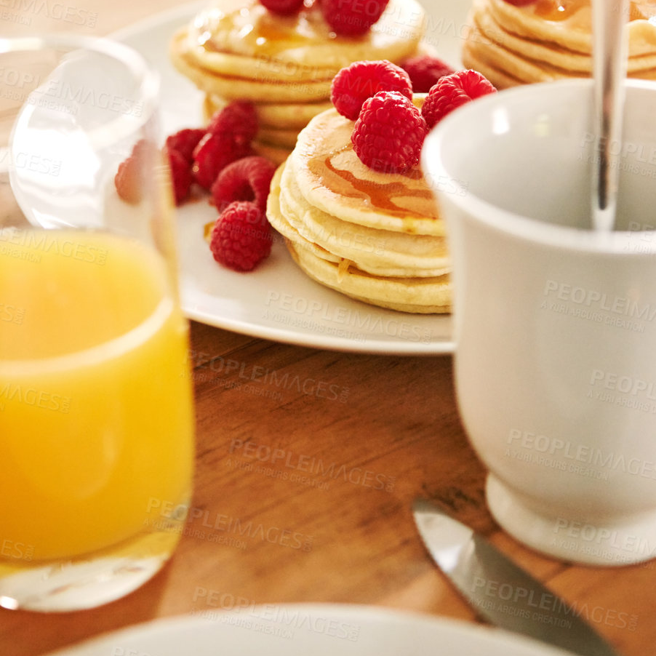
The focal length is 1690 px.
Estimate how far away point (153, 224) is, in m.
0.396
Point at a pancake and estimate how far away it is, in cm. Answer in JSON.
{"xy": [545, 70], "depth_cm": 56.9}
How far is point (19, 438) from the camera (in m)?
0.387
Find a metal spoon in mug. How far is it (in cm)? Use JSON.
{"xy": [608, 76], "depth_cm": 40.1}
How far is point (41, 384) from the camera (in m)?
0.382
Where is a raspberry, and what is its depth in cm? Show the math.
Pixel: (388, 133)
Opposite edges: (388, 172), (390, 92)
Size in the image = √((390 - 388)² + (172 - 92)²) = 80 px
Real size ≈ 2.3 cm
Distance from the camera = focal length × real size / size in the image = 1690 × 2.3 / 80 = 48.6 cm
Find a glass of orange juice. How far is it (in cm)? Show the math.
Pixel: (38, 313)
Opposite edges: (3, 41), (73, 606)
Size in the image = √((73 - 3)² + (606 - 41)²) = 569 px
Real size ≈ 13.2 cm
Distance from the camera = focal length × real size / size in the image = 1690 × 13.2 / 569 = 39.2 cm
